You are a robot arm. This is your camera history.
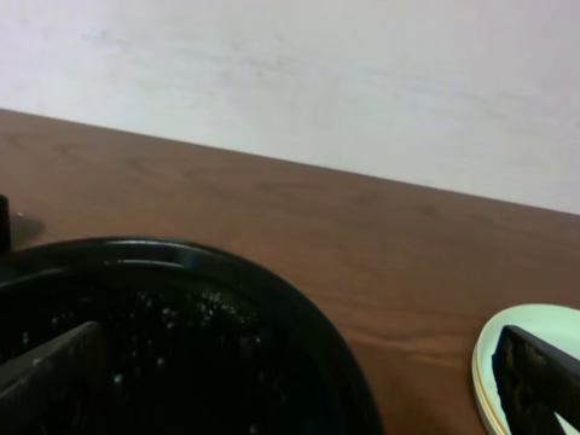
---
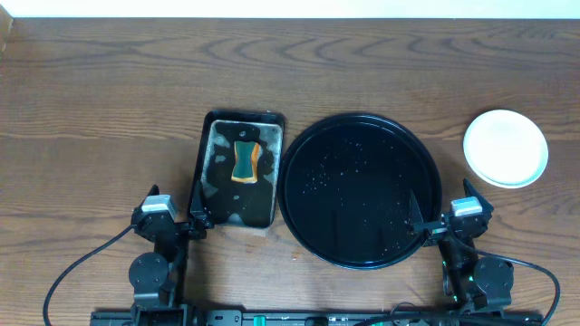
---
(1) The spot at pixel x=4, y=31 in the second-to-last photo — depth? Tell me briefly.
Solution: The camera is 24.0 inches from the spot at pixel x=4, y=31 in the second-to-last photo.
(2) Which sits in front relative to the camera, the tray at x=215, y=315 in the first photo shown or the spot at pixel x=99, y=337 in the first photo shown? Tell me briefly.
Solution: Should be the spot at pixel x=99, y=337 in the first photo shown.
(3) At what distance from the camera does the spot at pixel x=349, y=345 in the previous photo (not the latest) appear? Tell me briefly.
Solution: Depth: 12.4 inches.
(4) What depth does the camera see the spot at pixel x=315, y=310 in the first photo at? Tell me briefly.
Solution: Close to 12.6 inches.
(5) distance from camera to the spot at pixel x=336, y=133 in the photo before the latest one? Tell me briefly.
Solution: 23.5 inches from the camera.
